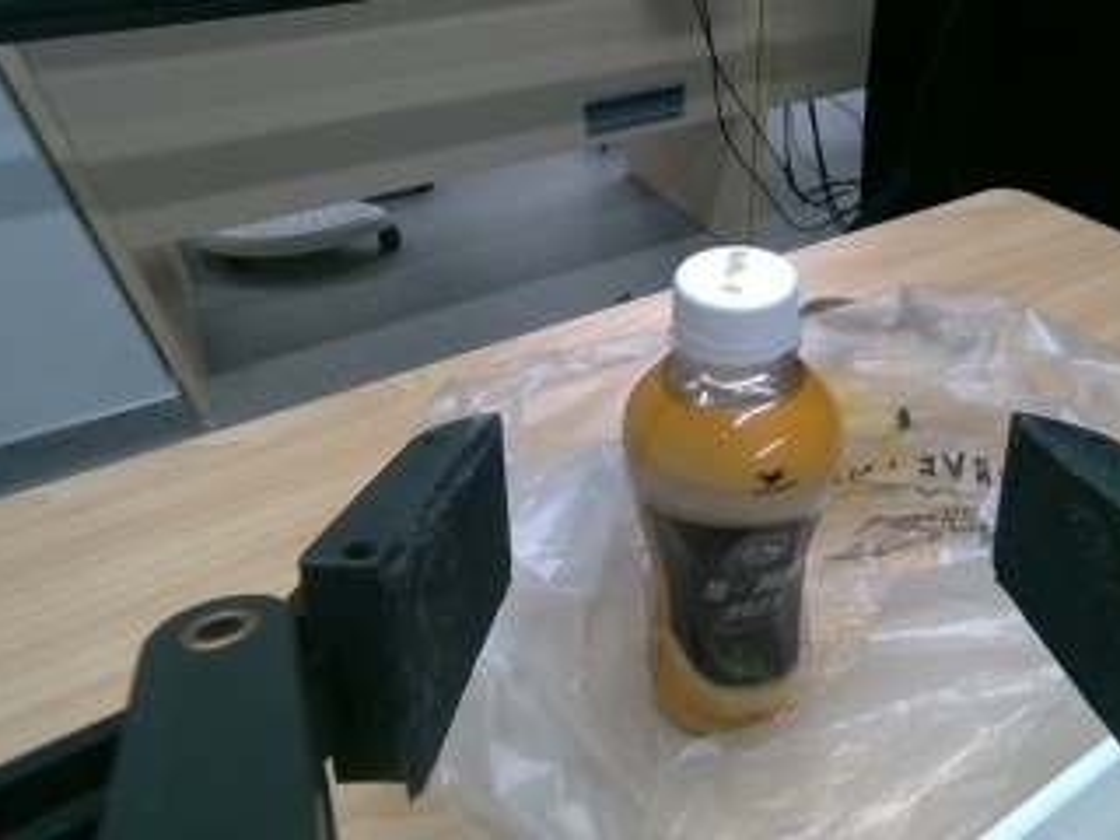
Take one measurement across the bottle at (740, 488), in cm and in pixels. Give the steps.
True size ≈ 5.0 cm
Endpoints: (635, 488), (831, 488)
Size in the image = 831 − 635 = 196 px
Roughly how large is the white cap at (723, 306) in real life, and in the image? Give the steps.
True size ≈ 2.8 cm
Endpoints: (673, 306), (796, 306)
Size in the image = 796 − 673 = 123 px
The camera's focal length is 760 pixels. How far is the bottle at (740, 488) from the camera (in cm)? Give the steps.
Depth = focal length × true size / size in the image = 760 × 5.0 / 196 = 19.4 cm
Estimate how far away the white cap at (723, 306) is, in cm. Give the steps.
Depth = focal length × true size / size in the image = 760 × 2.8 / 123 = 17.3 cm
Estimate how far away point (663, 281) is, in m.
1.68
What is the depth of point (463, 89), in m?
1.27
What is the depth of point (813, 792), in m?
0.16
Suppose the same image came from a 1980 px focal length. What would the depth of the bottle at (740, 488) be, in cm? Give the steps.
Depth = focal length × true size / size in the image = 1980 × 5.0 / 196 = 50.5 cm
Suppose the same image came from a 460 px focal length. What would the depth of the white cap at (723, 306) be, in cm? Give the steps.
Depth = focal length × true size / size in the image = 460 × 2.8 / 123 = 10.5 cm
